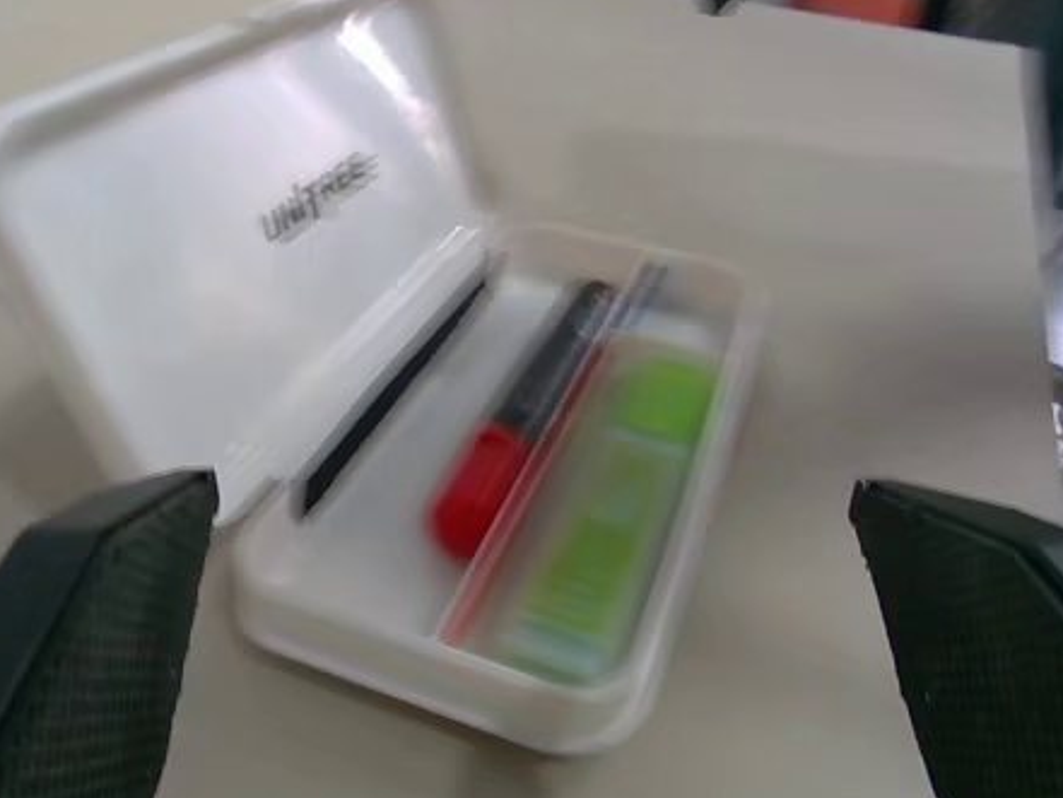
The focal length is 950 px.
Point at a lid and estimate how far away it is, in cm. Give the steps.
Location: (225, 223)
Edge pixels: (176, 45), (320, 442)
Size in the image = √((320 - 176)² + (442 - 45)²) = 422 px
Physical size ≈ 9.2 cm
Distance = focal length × physical size / size in the image = 950 × 9.2 / 422 = 20.7 cm
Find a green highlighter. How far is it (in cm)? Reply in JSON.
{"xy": [574, 620], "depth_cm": 20.3}
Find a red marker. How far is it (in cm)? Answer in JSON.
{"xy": [536, 399], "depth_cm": 24.6}
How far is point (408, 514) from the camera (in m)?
0.23
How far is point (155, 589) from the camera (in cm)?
8.5
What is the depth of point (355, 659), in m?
0.18
